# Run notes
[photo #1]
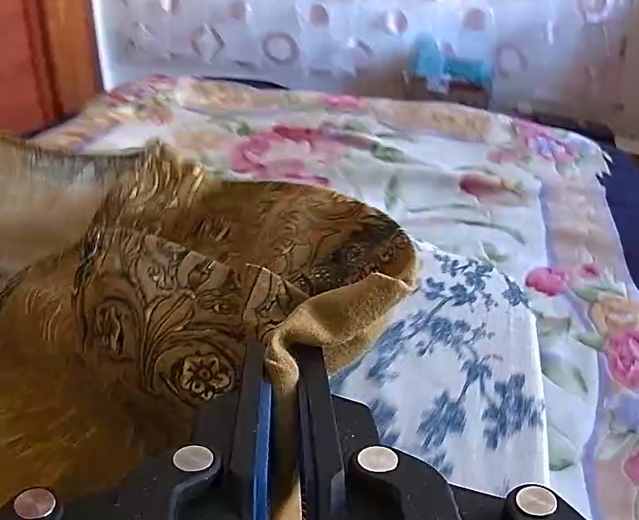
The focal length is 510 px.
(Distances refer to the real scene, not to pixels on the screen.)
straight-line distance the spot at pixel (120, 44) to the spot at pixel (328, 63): 3.1 feet
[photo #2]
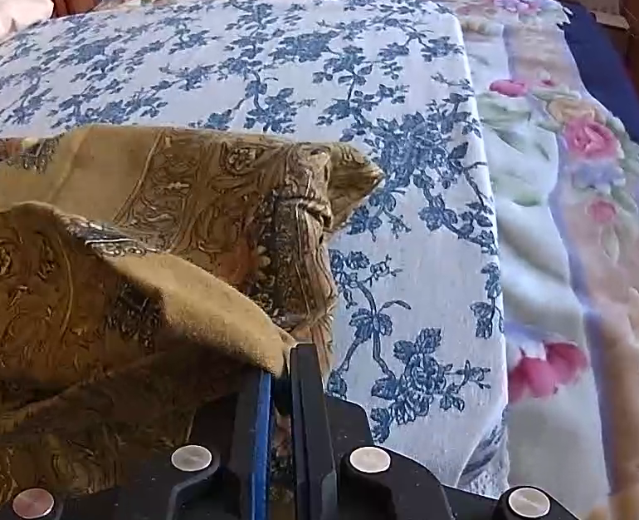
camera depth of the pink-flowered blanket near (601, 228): 2.1 feet
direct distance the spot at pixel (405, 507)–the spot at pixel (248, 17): 1.7 feet
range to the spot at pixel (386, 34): 1.4 feet
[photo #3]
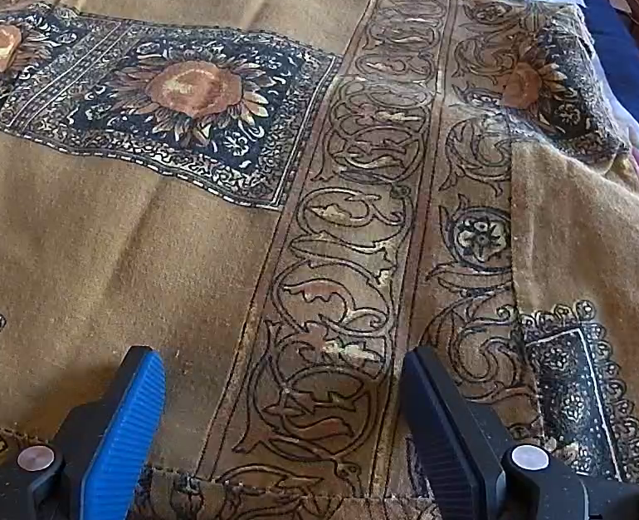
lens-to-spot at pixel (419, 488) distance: 0.4 feet
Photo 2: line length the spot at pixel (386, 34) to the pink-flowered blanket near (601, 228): 1.3 feet
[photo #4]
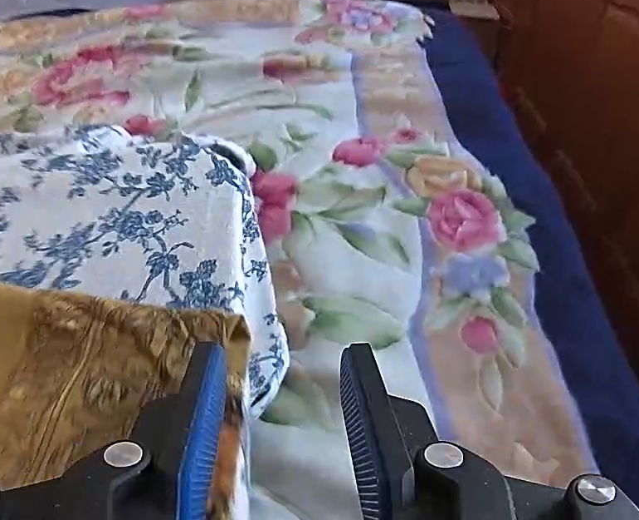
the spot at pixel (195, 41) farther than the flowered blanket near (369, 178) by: 0.9 feet
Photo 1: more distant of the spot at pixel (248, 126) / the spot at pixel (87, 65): the spot at pixel (87, 65)
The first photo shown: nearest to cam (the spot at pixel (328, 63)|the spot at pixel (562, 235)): the spot at pixel (562, 235)
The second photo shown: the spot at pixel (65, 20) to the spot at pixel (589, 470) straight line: 2.6 feet
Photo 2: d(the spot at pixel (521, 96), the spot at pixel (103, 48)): 2.4 feet
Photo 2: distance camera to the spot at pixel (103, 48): 1.6 feet
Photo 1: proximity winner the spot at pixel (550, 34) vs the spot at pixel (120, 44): the spot at pixel (550, 34)
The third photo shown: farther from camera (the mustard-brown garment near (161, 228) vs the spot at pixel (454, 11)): the spot at pixel (454, 11)
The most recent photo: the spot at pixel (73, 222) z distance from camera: 0.9 feet
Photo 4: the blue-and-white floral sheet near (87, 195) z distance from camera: 0.9 feet
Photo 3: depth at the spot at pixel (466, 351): 0.5 feet
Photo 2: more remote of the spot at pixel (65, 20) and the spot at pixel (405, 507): the spot at pixel (65, 20)
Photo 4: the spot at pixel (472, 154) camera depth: 2.6 feet
